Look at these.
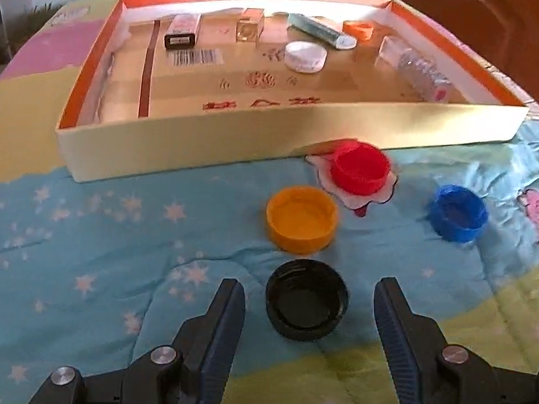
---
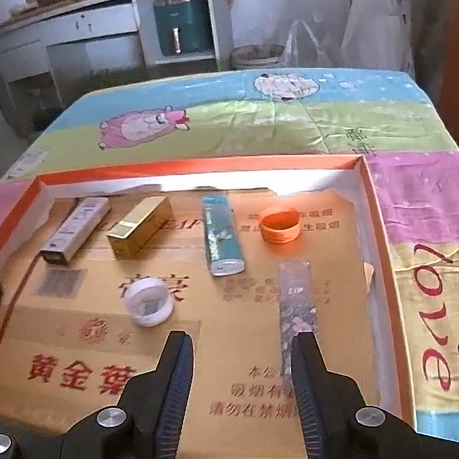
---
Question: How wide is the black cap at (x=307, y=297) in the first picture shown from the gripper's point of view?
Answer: That'd be about 0.031m.

